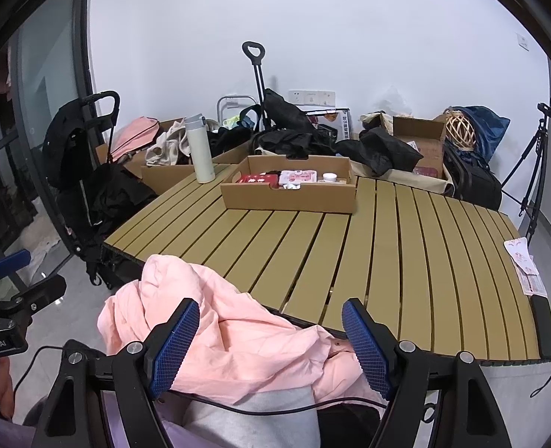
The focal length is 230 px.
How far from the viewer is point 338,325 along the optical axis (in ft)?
0.949

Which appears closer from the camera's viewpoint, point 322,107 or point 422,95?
point 422,95

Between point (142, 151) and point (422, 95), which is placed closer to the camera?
point (422, 95)

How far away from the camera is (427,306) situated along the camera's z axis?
290 mm

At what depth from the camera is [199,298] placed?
0.261 m

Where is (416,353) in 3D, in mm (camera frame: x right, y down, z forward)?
(52, 46, 62)

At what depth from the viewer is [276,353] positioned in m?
0.229

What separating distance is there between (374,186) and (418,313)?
43.1 cm

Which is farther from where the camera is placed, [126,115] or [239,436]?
[126,115]

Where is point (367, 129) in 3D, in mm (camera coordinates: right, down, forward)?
(437, -455, 961)

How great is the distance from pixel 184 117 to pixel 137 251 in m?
1.329

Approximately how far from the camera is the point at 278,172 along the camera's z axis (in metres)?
0.655

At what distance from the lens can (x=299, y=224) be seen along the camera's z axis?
48.8 cm

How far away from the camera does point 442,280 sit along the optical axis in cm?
32.7

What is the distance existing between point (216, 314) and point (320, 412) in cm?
19.7

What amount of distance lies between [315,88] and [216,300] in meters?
1.166

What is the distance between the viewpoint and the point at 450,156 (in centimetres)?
67.5
